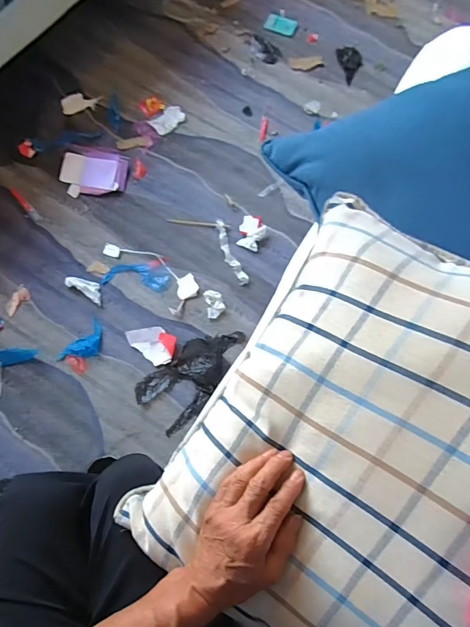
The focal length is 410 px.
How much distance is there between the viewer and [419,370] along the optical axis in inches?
14.32

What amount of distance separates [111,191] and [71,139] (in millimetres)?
203

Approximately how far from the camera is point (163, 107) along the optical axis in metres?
1.378

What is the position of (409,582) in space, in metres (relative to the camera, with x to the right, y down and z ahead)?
(0.147, 0.228, 0.315)

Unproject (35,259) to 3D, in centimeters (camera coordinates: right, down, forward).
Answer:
(-54.9, -13.1, 111.7)

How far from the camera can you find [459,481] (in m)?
0.324

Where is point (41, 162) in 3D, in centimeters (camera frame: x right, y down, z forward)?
(-56.1, -40.8, 122.9)

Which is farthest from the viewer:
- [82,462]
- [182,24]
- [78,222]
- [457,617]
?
[182,24]

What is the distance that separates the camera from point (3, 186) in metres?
1.188

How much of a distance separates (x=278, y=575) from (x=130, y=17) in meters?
1.628

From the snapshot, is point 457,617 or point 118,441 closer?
point 457,617

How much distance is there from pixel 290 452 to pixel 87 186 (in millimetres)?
1070

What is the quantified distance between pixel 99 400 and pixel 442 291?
0.824 meters

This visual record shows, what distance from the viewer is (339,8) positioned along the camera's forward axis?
156.9 centimetres

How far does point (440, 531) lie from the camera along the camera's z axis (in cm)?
31.9

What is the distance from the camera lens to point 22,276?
108.7cm

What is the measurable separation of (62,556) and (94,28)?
1.498 meters

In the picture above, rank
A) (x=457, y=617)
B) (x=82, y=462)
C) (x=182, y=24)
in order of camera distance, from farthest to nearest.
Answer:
(x=182, y=24) > (x=82, y=462) > (x=457, y=617)

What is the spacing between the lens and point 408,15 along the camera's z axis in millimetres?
1577

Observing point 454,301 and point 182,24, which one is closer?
point 454,301

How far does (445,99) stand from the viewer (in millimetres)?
617

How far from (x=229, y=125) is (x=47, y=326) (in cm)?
82.4

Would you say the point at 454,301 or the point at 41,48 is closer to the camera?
the point at 454,301
